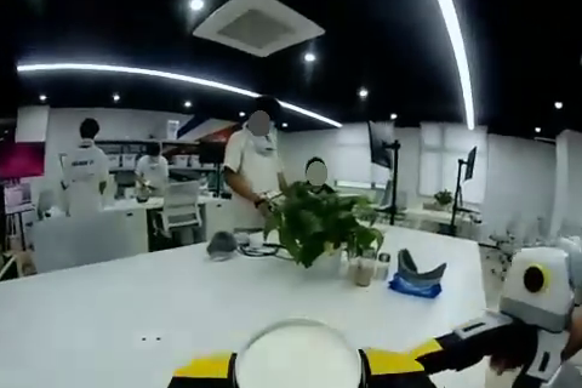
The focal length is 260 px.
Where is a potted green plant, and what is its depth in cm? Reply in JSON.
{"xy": [319, 223], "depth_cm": 75.1}
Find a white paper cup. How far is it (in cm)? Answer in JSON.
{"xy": [297, 387], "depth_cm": 8.4}
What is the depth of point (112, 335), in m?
0.43
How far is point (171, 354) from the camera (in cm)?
41.8
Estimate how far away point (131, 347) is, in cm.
40.9
